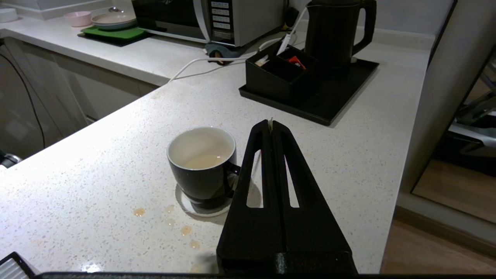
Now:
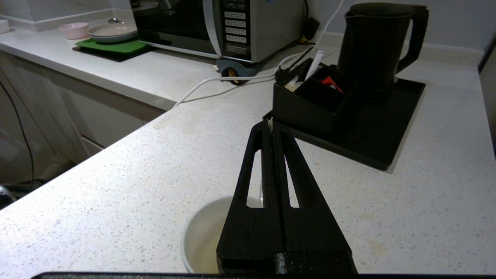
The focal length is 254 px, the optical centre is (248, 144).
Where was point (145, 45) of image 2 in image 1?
[144, 31]
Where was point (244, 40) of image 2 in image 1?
[228, 26]
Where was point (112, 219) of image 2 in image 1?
[120, 157]
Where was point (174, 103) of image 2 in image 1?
[168, 79]
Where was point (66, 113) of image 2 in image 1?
[72, 95]
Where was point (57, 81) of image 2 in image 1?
[64, 64]
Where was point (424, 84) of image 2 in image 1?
[377, 64]
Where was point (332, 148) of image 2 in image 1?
[290, 111]
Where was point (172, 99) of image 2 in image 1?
[166, 76]
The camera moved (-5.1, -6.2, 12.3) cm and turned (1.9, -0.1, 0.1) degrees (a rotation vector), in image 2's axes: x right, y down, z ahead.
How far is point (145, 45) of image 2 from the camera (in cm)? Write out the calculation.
Match in image 1: (144, 31)
Lens distortion: small
Corrected for the turn = (144, 31) rotated by (-1.9, 0.1, -0.1) degrees = (146, 41)
Shift in y = 41 - 45 = -4 px, too small to triangulate
Estimated depth: about 89.5 cm
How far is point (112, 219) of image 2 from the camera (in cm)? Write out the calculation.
Match in image 1: (120, 157)
Lens distortion: small
Corrected for the turn = (120, 157) rotated by (-1.9, 0.1, -0.1) degrees = (120, 166)
Shift in y = 166 - 219 = -53 px
Pixels from centre = 166 - 144 = 22 px
Depth = (focal length * move down - pixels from centre * move ahead) / shift = (254 * (-6.2) - 22 * 12.3) / (-53) = (-1574.8 - 270.6) / (-53) = -1845.4 / (-53) = 34.8 cm
